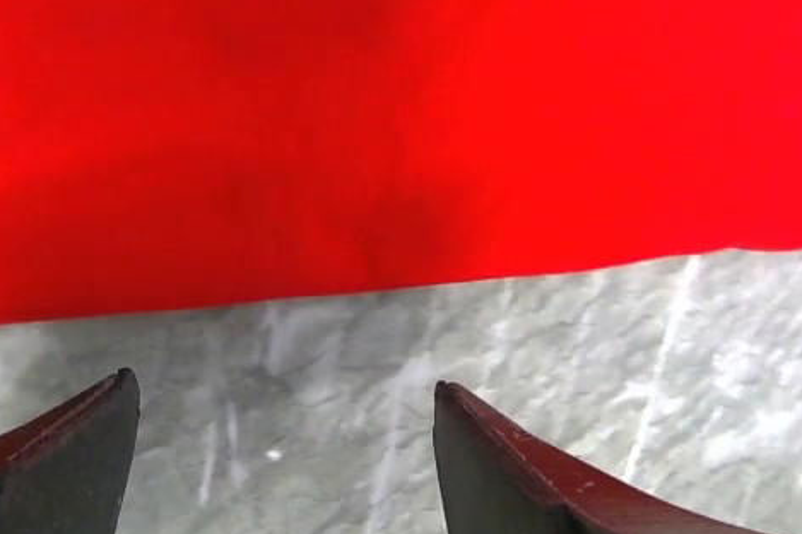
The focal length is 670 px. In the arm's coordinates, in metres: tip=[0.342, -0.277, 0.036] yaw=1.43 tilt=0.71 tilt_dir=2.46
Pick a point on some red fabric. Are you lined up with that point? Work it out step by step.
Red fabric: pixel (52, 108)
Spot straight below the gripper: (251, 360)
Error right in the picture ≈ -0.043 m
Error up in the picture ≈ 0.060 m
Picture right, in the arm's axes = (cos(yaw), sin(yaw)) = (cos(1.43), sin(1.43)) = (0.140, 0.990)
Picture up, in the arm's axes = (-sin(yaw), cos(yaw)) = (-0.990, 0.140)
Move = error right × picture right + error up × picture up = -0.043 × (0.140, 0.990) + 0.060 × (-0.990, 0.140) = (-0.065, -0.034) m
Goal = tip + move = (0.342, -0.277) + (-0.065, -0.034) = (0.277, -0.311) m
Distance to move = √((-0.065)² + (-0.034)²) = 0.073 m
Lined up (within 0.02 m)? 0.073 ≥ 0.02, so no
